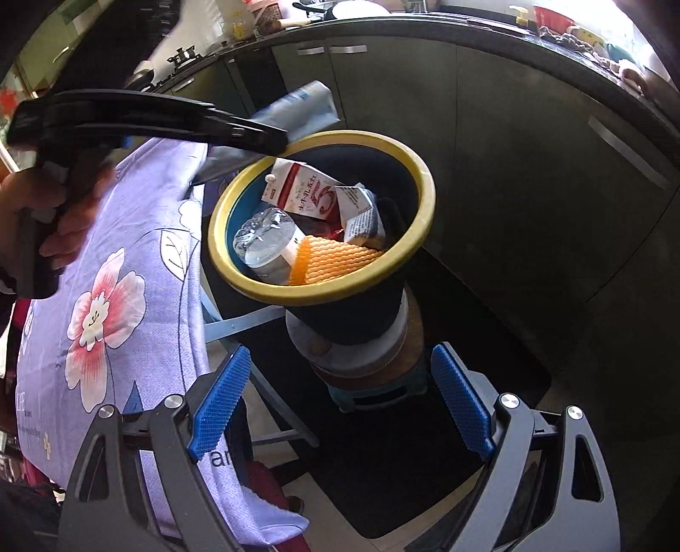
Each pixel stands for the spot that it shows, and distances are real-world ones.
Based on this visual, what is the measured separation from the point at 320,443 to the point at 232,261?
678mm

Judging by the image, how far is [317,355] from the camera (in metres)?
0.425

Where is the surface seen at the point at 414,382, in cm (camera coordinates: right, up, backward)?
(17.9, -23.8, -56.0)

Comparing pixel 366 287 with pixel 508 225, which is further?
pixel 508 225

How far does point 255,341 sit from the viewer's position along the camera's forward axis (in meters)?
0.902

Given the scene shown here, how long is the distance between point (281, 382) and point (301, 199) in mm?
706

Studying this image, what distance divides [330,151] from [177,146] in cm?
24.1

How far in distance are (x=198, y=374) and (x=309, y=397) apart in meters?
0.683

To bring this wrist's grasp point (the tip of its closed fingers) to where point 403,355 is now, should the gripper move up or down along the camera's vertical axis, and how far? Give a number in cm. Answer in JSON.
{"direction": "down", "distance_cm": 9.7}

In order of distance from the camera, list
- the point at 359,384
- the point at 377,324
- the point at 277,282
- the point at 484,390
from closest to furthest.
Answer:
the point at 484,390
the point at 277,282
the point at 377,324
the point at 359,384

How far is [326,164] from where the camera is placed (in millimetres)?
313

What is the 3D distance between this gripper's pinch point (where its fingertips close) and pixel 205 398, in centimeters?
7.2

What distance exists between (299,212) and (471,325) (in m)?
0.701

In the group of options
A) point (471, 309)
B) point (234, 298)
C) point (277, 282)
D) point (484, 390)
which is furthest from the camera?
point (234, 298)

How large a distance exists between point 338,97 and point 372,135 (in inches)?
20.79

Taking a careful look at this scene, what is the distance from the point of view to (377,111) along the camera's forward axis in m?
0.559

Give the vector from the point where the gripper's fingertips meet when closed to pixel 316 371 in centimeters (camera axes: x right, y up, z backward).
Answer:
(-4.1, -13.5, -34.6)

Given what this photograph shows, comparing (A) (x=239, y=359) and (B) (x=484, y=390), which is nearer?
(B) (x=484, y=390)

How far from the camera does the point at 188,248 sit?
0.211m

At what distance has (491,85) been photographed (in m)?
0.270

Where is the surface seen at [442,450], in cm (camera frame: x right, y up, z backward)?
(30.1, -48.7, -59.3)

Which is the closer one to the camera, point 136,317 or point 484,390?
point 484,390

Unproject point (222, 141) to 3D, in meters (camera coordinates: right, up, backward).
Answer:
(-0.061, 0.074, -0.116)

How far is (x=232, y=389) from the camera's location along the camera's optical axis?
0.090 metres

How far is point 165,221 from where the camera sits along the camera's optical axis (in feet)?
0.707

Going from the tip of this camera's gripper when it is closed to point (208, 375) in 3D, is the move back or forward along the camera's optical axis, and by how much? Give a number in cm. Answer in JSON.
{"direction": "back", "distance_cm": 4.4}

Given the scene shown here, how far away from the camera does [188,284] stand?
0.629 ft
